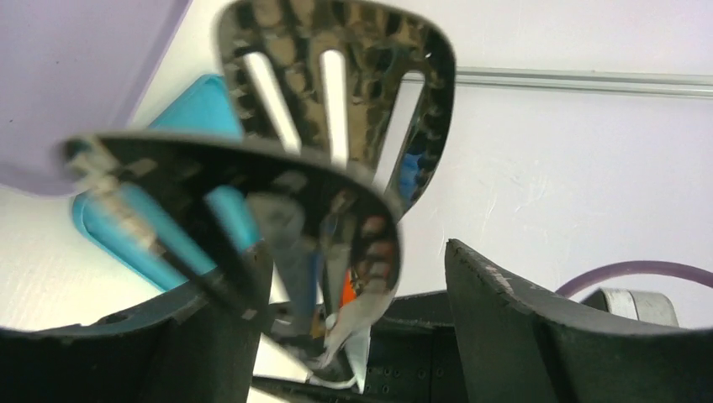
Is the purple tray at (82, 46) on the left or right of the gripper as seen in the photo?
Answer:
Left!
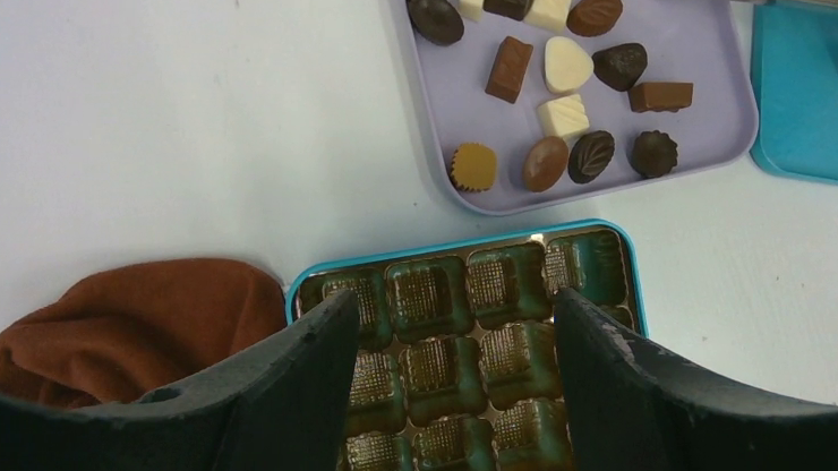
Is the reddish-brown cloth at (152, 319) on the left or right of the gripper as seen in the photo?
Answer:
Left!
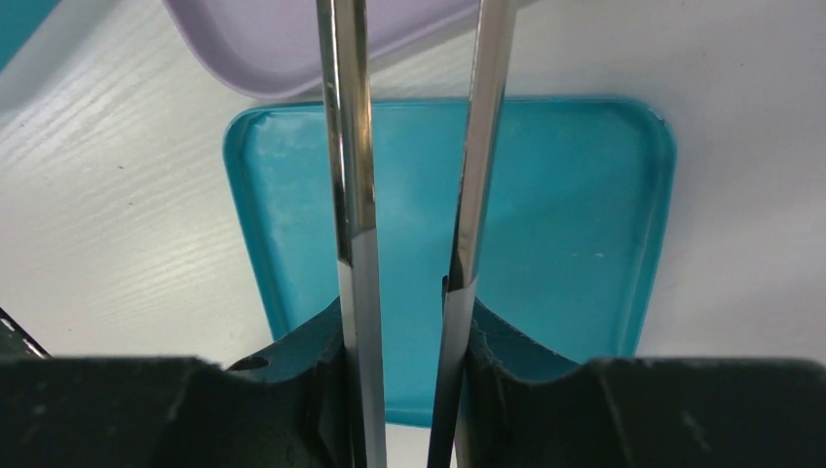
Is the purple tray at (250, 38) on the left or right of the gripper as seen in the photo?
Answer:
Left!
